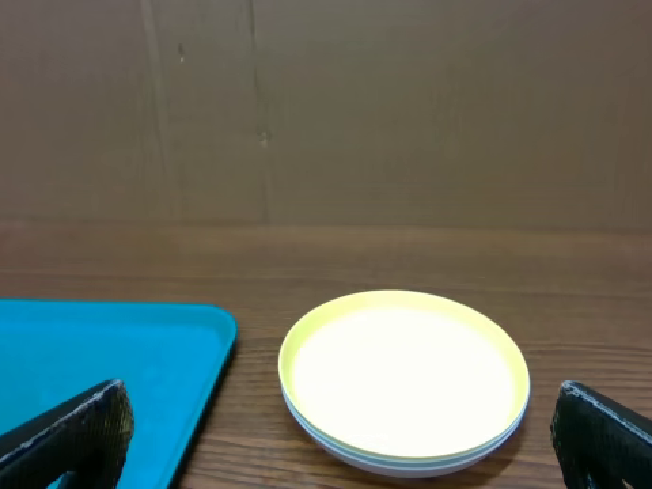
1. Please report the distance between the lens and pixel [499, 50]. (Unit: cm) Reply in plain English.
Pixel [499, 50] sits about 51.8 centimetres away.
2. Tell me if pixel [329, 296] is farther away than pixel [166, 143]. (yes/no)
No.
3. Is the separation between pixel [159, 211] and the camera under 93 centimetres? (yes/no)
Yes.
4. What depth would a depth sensor at the camera report for pixel [563, 55]? (Unit: cm) Reply in plain English.
Estimated at 50.9 centimetres.
5. What is the depth value of pixel [148, 74]? (Unit: cm) Reply in plain English.
It's roughly 59.2 centimetres from the lens.
